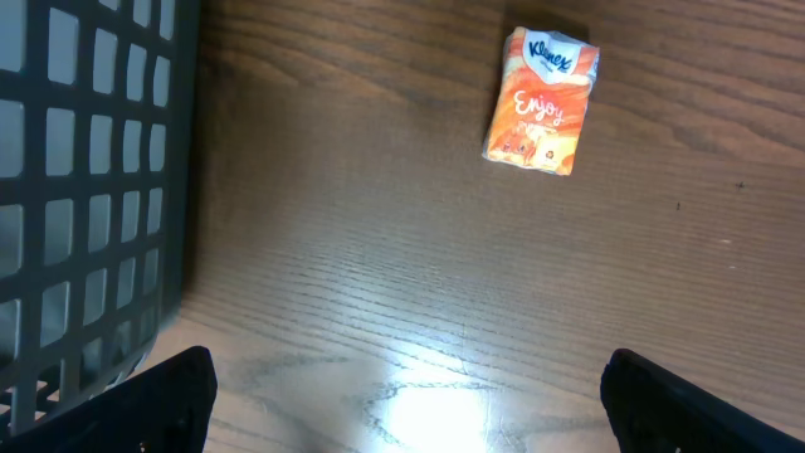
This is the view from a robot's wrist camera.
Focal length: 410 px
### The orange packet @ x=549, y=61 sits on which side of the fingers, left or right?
Right, I think.

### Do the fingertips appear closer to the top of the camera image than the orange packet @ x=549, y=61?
No.

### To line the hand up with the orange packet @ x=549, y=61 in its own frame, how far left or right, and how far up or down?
It's 8.0 cm right and 5.5 cm up.

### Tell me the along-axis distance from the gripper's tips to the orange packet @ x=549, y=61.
Approximately 17.4 cm.

